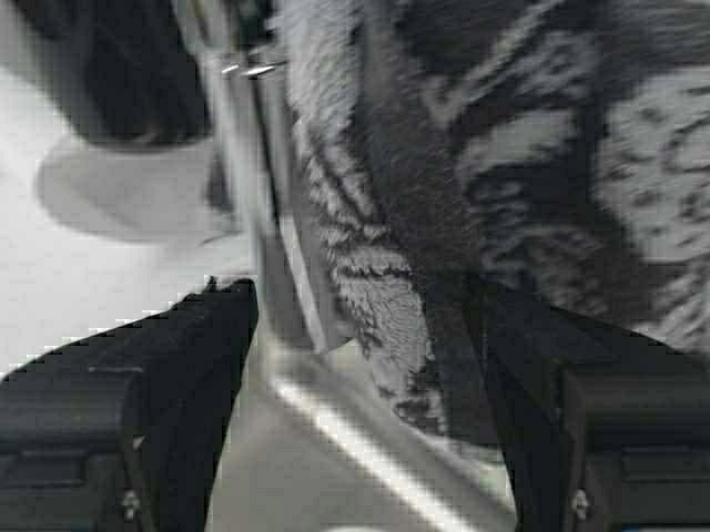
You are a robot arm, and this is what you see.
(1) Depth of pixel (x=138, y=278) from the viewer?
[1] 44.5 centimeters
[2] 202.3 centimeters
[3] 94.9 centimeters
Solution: 1
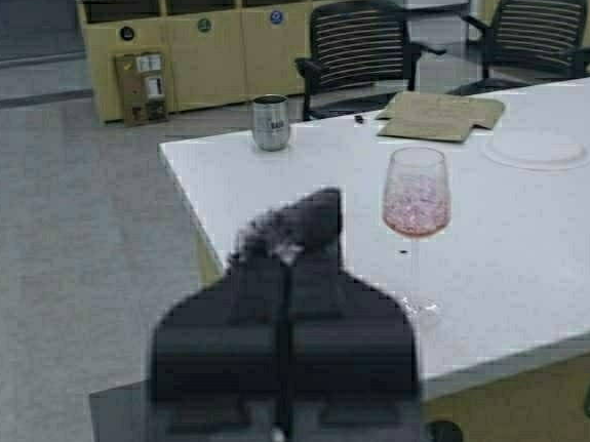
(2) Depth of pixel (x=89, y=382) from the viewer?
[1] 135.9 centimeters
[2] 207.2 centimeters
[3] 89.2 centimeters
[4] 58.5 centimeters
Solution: 2
